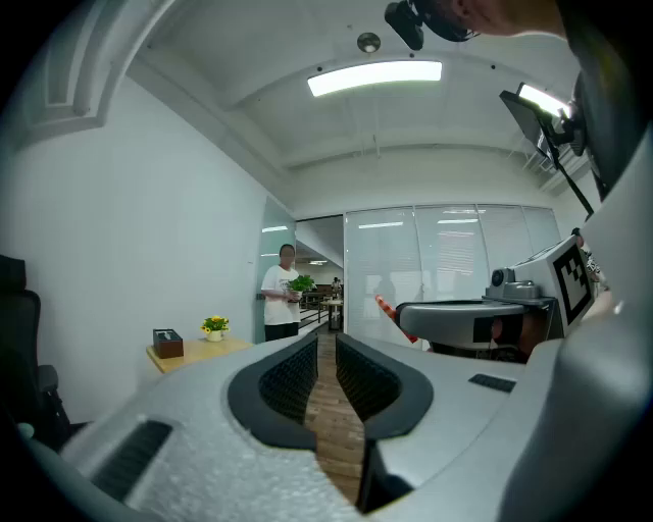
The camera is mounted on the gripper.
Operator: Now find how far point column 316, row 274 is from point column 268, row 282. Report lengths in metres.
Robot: 2.66 m
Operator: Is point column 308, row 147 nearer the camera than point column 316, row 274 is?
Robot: yes
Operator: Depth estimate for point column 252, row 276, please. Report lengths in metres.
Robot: 1.78 m
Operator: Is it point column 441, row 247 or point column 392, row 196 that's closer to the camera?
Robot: point column 441, row 247
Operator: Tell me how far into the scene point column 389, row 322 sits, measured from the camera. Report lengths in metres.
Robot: 2.04 m
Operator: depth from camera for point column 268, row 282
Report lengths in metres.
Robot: 1.68 m
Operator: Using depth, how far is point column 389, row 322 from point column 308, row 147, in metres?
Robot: 3.19 m
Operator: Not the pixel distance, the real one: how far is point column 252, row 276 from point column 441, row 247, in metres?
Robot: 2.64 m
